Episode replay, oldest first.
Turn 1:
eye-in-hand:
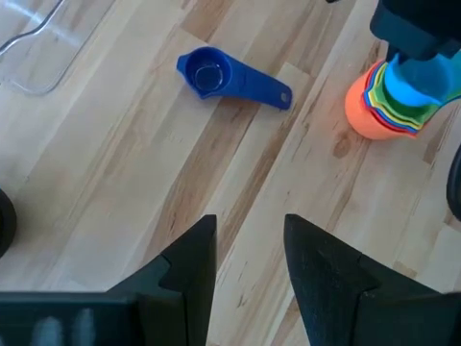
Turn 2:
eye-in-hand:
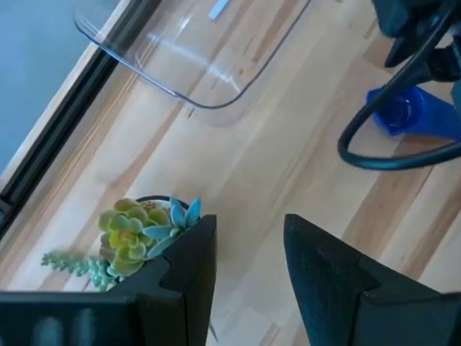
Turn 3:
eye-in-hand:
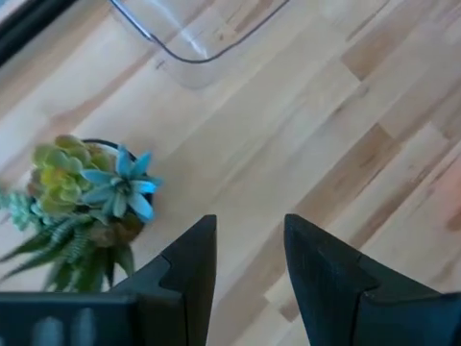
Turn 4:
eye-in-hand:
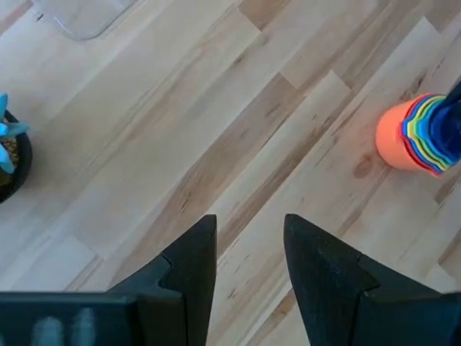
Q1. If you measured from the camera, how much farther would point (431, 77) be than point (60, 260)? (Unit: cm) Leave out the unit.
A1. 9.4

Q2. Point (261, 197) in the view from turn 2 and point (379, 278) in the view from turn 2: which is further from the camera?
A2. point (261, 197) in the view from turn 2

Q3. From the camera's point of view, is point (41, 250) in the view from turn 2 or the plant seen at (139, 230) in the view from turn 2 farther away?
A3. point (41, 250) in the view from turn 2

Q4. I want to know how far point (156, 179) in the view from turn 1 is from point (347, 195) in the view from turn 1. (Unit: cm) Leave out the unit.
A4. 22.2

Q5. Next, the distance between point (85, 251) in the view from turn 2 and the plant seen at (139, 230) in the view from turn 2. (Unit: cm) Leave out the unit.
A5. 12.6

